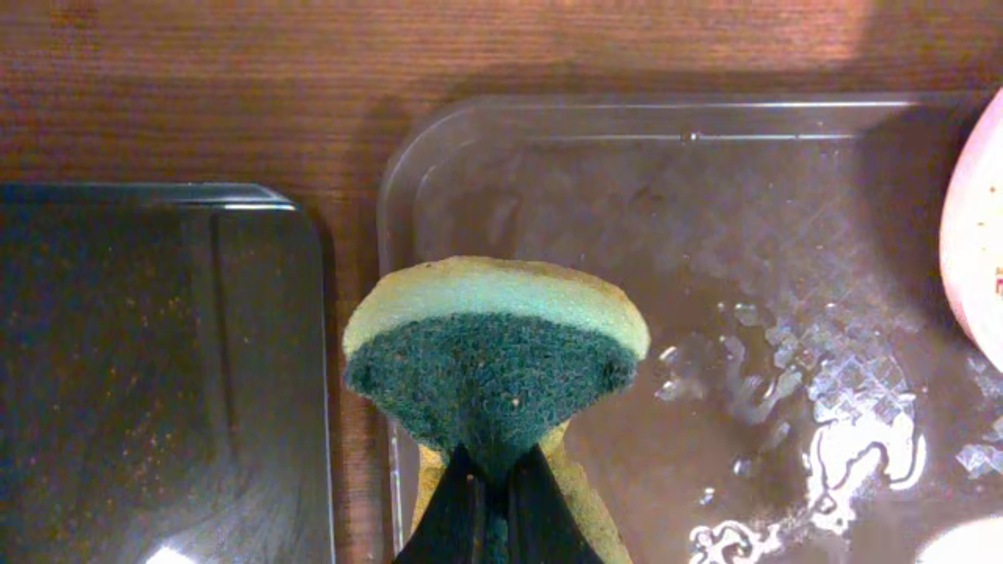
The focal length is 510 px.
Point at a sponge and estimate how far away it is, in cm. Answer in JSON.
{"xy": [489, 342], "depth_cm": 8.8}
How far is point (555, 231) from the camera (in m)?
0.223
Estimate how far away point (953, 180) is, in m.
0.215
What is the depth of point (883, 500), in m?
0.248
